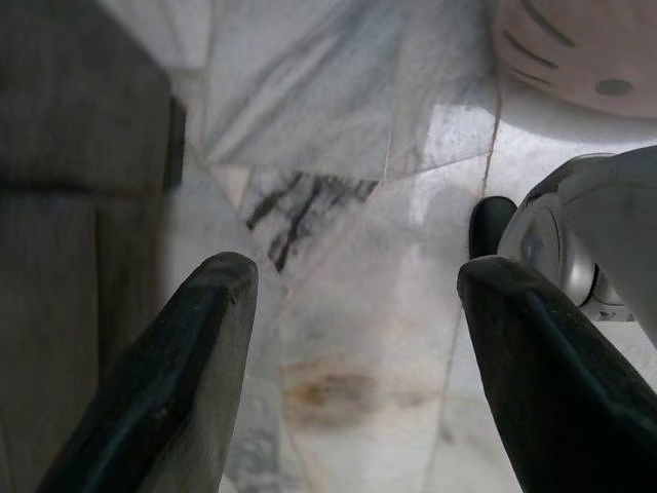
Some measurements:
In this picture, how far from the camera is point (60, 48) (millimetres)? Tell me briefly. Along the camera's viewing axis, point (60, 48) is 390 mm out.
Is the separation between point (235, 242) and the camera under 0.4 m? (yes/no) No
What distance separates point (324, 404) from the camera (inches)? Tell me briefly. Point (324, 404) is at a depth of 26.0 in.
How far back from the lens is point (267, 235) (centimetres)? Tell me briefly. Measured from the camera, point (267, 235) is 64.2 cm away.
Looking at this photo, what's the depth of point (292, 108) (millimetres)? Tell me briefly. Point (292, 108) appears at a camera distance of 611 mm.
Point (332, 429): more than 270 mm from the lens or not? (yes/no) Yes
